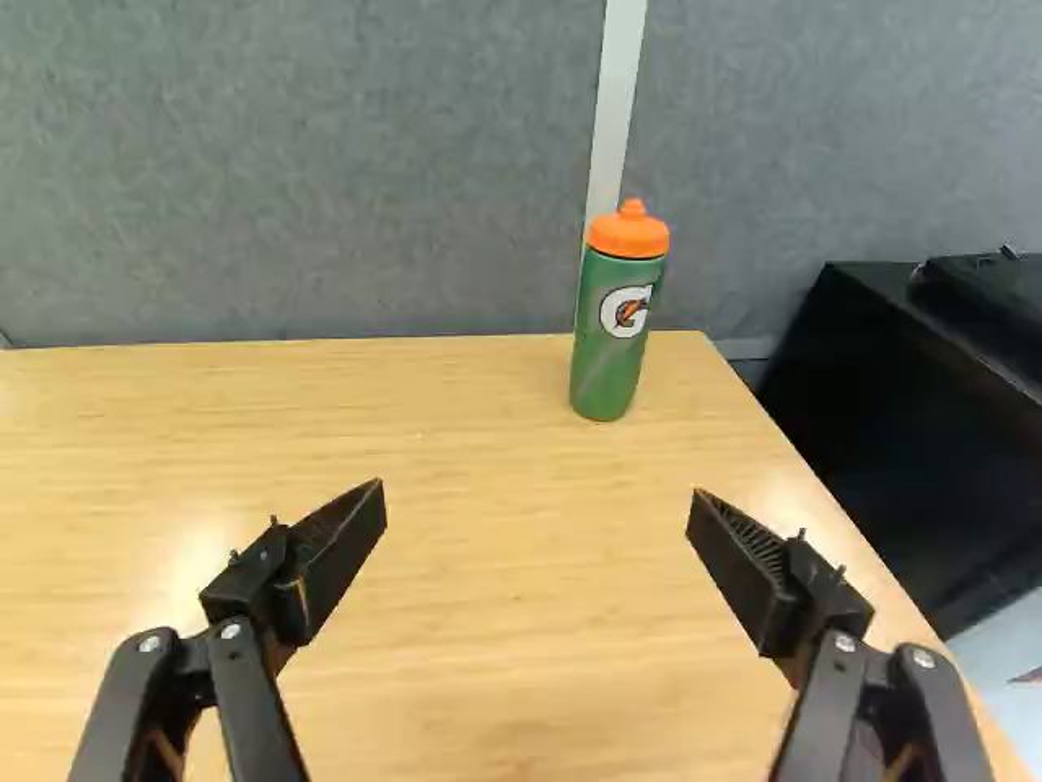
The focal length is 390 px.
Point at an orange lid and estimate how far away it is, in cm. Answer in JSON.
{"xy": [627, 235], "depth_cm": 31.3}
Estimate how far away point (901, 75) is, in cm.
43.0
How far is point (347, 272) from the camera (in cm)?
51.6
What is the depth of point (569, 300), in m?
0.570
